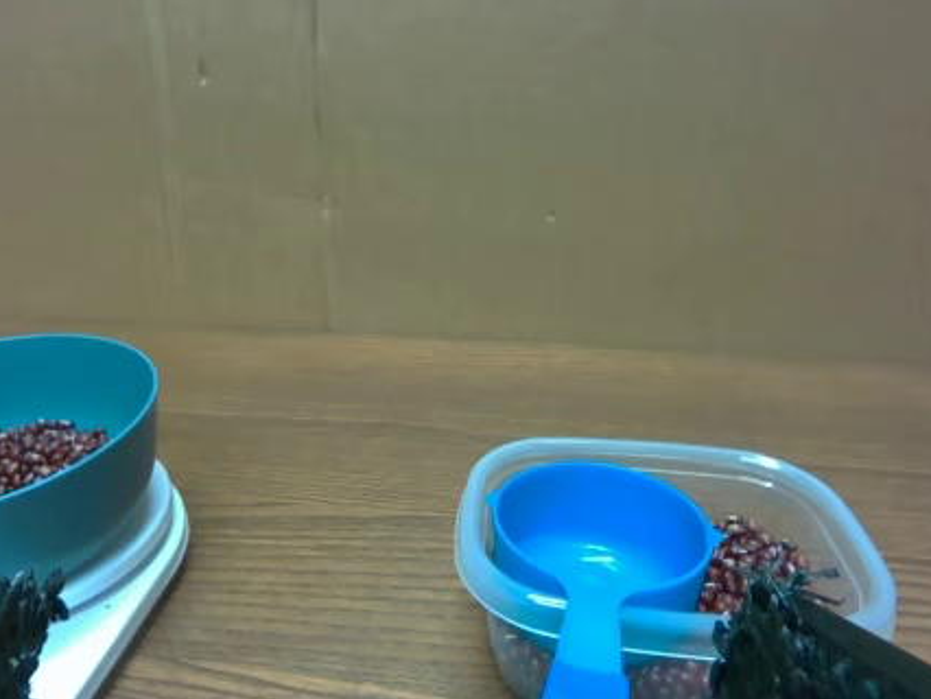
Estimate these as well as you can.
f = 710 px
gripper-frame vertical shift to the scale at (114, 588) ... Down: 16.4 centimetres.
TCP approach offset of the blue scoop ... 19.4 centimetres.
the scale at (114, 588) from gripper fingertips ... 27.6 centimetres.
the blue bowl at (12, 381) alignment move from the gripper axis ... Left: 21.5 centimetres, down: 10.6 centimetres.
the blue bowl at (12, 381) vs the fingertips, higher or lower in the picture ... Higher.
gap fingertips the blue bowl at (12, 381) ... 36.9 centimetres.
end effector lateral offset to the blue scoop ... Right: 9.7 centimetres.
